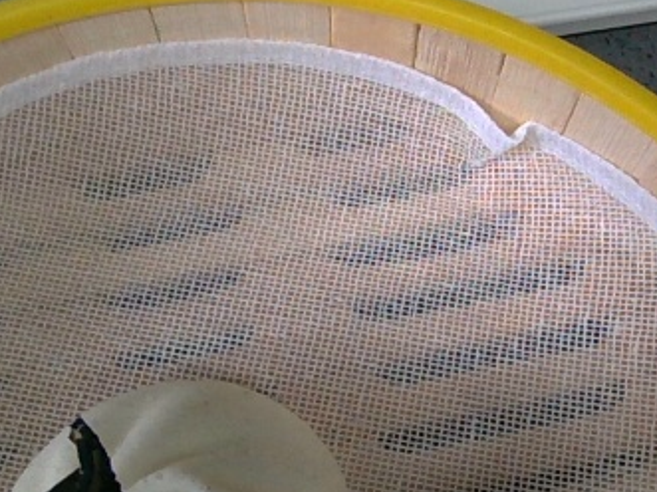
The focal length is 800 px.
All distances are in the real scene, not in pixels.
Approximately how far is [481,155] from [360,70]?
0.030 m

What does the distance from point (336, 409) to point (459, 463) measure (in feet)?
0.083

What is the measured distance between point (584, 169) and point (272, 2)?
6.7 cm

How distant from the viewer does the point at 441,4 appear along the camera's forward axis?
14.7cm

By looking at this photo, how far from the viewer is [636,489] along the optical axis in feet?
0.460

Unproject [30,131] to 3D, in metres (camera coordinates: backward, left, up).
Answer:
(-0.163, 0.059, 0.022)

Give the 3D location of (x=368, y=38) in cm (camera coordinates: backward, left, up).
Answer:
(-15.6, -0.8, 4.0)

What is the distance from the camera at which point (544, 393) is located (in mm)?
150

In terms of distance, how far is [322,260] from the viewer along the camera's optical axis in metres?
0.162

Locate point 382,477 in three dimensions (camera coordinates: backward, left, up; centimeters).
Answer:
(-14.4, -1.0, -4.3)

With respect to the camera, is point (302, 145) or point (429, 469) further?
point (302, 145)

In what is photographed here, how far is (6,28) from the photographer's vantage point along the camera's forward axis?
14.8 centimetres

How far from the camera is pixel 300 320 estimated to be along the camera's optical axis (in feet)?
0.516

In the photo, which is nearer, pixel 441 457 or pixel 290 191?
pixel 441 457

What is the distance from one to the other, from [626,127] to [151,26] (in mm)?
90

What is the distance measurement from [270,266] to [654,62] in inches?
5.22

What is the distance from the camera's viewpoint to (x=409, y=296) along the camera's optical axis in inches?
6.25

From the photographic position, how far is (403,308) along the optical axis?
0.517ft

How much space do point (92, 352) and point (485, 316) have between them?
7.7cm

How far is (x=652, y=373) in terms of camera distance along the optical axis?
0.148 metres

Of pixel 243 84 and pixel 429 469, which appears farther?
pixel 243 84
